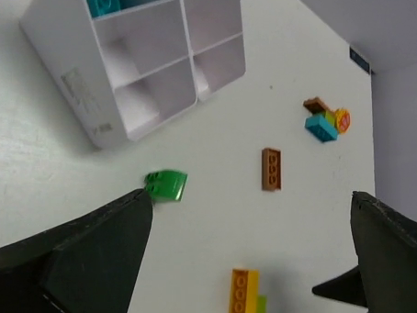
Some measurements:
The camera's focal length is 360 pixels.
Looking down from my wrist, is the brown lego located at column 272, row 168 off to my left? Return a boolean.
False
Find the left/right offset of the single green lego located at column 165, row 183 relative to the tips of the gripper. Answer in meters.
Left by 0.099m.
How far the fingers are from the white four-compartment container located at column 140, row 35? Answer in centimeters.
29.5cm.
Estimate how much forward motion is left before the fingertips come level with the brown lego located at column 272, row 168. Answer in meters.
0.264m.
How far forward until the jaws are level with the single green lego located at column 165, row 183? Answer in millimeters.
142mm.
